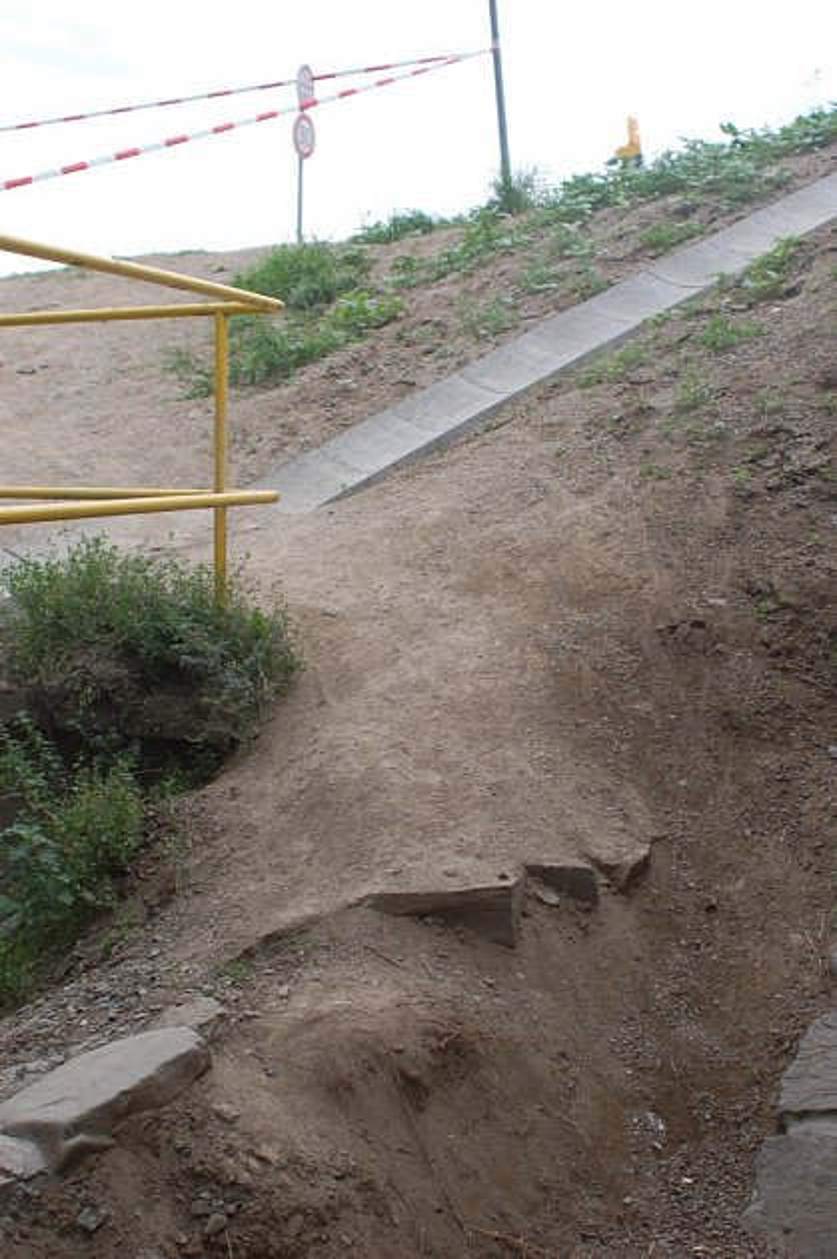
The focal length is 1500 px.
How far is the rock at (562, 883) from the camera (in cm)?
439.1
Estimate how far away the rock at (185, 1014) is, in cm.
375.6
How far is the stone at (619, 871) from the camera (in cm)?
450.4
